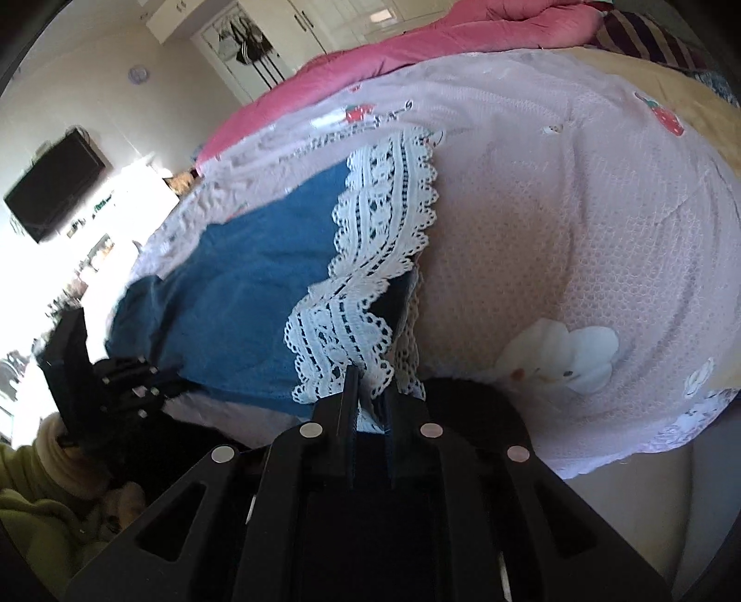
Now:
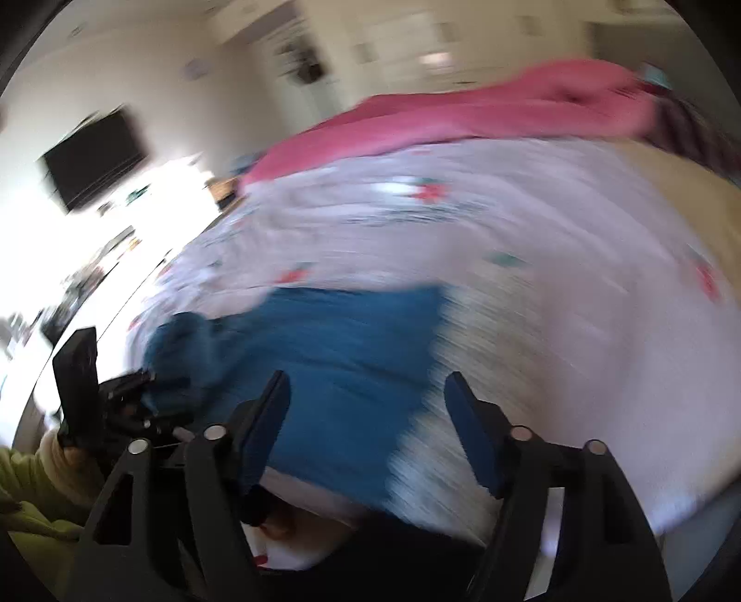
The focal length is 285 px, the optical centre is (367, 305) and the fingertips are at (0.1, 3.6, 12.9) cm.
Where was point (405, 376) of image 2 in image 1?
[308, 250]
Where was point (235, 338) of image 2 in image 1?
[171, 281]
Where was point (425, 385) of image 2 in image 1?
[330, 254]
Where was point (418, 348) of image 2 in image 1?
[324, 223]
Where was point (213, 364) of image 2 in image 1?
[156, 311]
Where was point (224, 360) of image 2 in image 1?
[164, 303]
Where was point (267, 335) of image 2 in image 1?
[193, 266]
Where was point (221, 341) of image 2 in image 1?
[161, 288]
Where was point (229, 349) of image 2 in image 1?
[167, 292]
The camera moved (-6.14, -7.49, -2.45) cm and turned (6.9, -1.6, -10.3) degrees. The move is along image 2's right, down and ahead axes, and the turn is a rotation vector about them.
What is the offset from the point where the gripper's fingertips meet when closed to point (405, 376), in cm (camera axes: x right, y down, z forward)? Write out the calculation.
In image 1: (308, 250)
Lens distortion: small
With the camera's turn undone = (308, 250) rotated by (-6.9, 1.6, 10.3) degrees = (325, 276)
Shift in y = 276 − 376 = -100 px
Pixels from centre = 276 − 305 = -29 px
Depth = (focal length × move down − pixels from centre × move ahead) ÷ shift = (285 × (-7.49) − (-29) × (-2.45)) ÷ (-100) = (-2134.65 − 71.05) ÷ (-100) = -2205.7 ÷ (-100) = 22.1 cm
Right of the camera ≈ 3.0 cm
Down from the camera ≈ 5.7 cm
Offset = (right, down, depth) − fingertips = (3.0, 5.7, 22.1) − (0.1, 3.6, 12.9) = (2.9, 2.1, 9.2) cm
Between the fingers? no
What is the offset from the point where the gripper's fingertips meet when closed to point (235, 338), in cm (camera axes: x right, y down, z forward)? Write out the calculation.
In image 1: (171, 281)
Lens distortion: too large to triangulate
Depth ≈ 31.5 cm
Right of the camera ≈ -16.0 cm
Down from the camera ≈ 4.0 cm
Offset = (right, down, depth) − fingertips = (-16.0, 4.0, 31.5) − (0.1, 3.6, 12.9) = (-16.1, 0.4, 18.6) cm
Between the fingers? no
